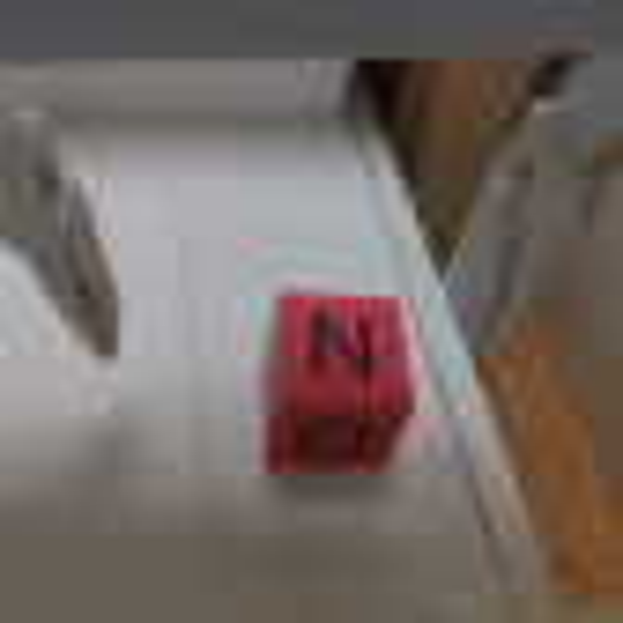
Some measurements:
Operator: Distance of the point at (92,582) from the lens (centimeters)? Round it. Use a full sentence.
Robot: The point at (92,582) appears at a camera distance of 19 cm.
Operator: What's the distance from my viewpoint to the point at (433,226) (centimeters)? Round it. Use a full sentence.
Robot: The distance from the camera to the point at (433,226) is 37 cm.
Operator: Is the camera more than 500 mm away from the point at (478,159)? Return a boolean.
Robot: False
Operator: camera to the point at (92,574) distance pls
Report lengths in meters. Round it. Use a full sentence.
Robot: The estimated depth of the point at (92,574) from the camera is 0.19 m.
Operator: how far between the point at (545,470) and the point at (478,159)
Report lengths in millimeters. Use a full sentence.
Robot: Measured in 3D, the distance from the point at (545,470) to the point at (478,159) is 144 mm.
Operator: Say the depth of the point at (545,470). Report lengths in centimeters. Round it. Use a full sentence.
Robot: Looking through the camera, the point at (545,470) is about 35 cm away.
